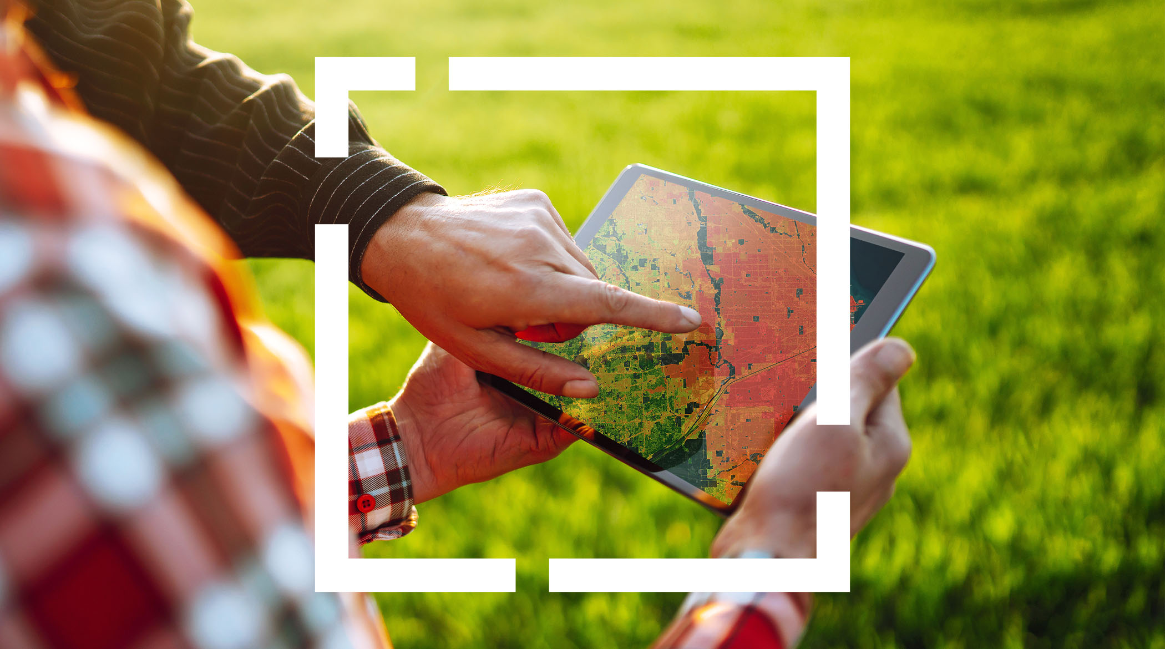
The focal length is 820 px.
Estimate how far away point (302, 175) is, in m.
0.436
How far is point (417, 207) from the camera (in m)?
0.425
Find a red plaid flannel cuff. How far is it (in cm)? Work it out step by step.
Position in the image: (378, 477)
Endpoints: (371, 406), (383, 538)
Size in pixels = √((383 − 371)² + (538 − 406)²) = 133 px
Physical size ≈ 7.8 cm
Depth = focal length × physical size / size in pixels = 820 × 7.8 / 133 = 48.1 cm
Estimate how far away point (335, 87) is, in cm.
44.3
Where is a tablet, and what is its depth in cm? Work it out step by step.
Position in the image: (738, 339)
Endpoints: (584, 437), (860, 227)
Size in pixels = √((860 − 584)² + (437 − 227)²) = 347 px
Physical size ≈ 18.5 cm
Depth = focal length × physical size / size in pixels = 820 × 18.5 / 347 = 43.7 cm
